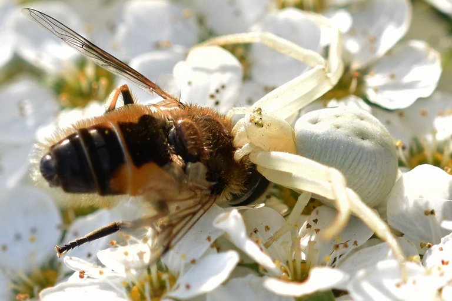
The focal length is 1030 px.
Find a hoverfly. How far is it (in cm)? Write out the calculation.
Pixel: (146, 154)
Opposite edges: (23, 10), (236, 202)
Size in pixels = √((236 - 23)² + (202 - 10)²) = 287 px
True size ≈ 1.5 cm
Depth = focal length × true size / size in pixels = 1030 × 1.5 / 287 = 5.4 cm
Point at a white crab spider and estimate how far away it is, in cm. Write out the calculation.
Pixel: (288, 149)
Opposite edges: (247, 33), (402, 266)
Size in pixels = √((402 - 247)² + (266 - 33)²) = 280 px
True size ≈ 1.6 cm
Depth = focal length × true size / size in pixels = 1030 × 1.6 / 280 = 5.9 cm
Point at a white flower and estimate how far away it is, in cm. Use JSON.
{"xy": [292, 247], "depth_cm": 5.8}
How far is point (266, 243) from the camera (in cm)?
5.8
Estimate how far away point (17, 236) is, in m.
0.07
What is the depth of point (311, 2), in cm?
7.8
